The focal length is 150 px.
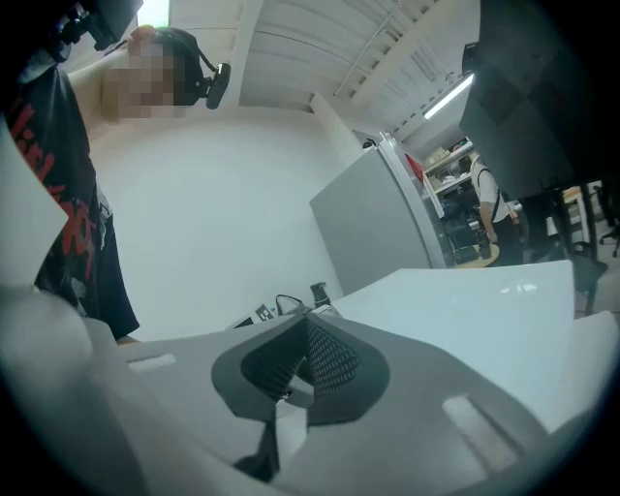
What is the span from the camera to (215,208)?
794 millimetres

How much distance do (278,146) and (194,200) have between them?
80.2 centimetres

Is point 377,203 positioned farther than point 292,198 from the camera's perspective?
No

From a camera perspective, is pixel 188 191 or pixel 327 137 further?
pixel 327 137

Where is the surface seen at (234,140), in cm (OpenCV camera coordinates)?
(-58.9, -82.1, 96.1)

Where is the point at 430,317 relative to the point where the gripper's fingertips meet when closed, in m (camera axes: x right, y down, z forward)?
(0.190, 0.058, 0.060)

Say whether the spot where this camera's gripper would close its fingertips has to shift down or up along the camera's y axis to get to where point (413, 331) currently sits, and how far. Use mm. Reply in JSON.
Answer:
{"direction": "down", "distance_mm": 71}

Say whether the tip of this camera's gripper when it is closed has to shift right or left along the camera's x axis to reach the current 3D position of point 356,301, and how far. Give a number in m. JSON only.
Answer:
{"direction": "right", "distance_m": 0.135}

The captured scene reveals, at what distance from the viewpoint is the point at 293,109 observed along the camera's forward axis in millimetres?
1371

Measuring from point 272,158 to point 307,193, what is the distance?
15.91 inches

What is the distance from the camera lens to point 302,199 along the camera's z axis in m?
1.057

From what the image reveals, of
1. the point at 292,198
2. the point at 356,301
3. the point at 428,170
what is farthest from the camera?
the point at 428,170

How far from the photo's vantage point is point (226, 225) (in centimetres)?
79.8

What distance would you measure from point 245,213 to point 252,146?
0.612 metres

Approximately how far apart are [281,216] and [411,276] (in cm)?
80.5

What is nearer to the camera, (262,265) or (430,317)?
(430,317)

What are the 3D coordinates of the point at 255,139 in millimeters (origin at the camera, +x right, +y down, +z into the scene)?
(-445, -865, 1039)

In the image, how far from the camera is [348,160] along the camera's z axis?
1304 millimetres

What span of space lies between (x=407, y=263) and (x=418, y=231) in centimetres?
14.4

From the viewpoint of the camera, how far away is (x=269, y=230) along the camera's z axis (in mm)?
897

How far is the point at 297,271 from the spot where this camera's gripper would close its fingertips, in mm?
800

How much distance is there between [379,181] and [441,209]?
8.638ft

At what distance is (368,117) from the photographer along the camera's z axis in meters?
1.604

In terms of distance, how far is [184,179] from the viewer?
74.6cm

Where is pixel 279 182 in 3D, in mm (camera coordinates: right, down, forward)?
(-212, -444, 1018)

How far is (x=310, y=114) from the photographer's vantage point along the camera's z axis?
145.5 centimetres

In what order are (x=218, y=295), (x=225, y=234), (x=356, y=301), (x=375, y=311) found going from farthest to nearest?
(x=225, y=234) > (x=218, y=295) > (x=356, y=301) > (x=375, y=311)
